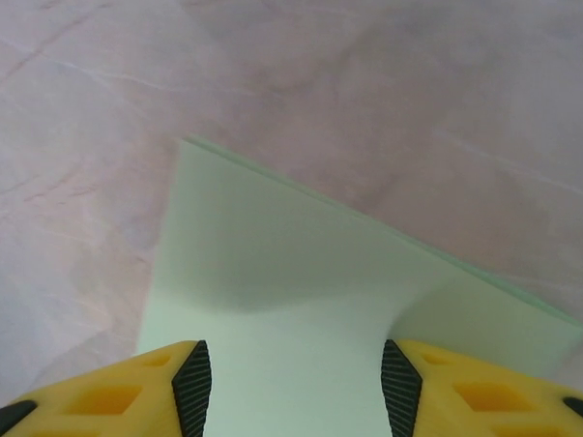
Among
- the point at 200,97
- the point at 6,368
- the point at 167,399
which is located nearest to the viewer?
the point at 167,399

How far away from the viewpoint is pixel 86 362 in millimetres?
133

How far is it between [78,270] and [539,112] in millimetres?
127

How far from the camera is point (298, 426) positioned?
112 mm

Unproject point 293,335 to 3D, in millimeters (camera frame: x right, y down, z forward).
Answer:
(1, 31, 101)

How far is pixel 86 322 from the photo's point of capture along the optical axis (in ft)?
0.413

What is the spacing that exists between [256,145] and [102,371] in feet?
0.184

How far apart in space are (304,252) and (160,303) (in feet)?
0.162

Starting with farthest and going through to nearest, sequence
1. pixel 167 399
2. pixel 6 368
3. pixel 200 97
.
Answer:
pixel 6 368, pixel 200 97, pixel 167 399

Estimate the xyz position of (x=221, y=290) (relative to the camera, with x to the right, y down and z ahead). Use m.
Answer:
(-0.019, 0.020, 0.103)

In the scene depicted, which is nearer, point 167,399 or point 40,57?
point 167,399

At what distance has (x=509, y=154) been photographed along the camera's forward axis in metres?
0.071

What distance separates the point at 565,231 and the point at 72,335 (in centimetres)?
14.7

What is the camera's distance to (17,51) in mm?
97

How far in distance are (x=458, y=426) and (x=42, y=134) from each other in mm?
119

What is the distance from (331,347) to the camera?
99 millimetres

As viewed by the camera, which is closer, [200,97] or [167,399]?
[167,399]

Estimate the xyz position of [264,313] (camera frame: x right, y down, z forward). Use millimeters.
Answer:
(-7, 25, 102)

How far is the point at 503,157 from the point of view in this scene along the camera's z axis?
7.2cm

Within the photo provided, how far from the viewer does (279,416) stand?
0.113m

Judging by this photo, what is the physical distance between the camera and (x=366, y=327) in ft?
0.307

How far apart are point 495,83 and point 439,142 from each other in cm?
1.4
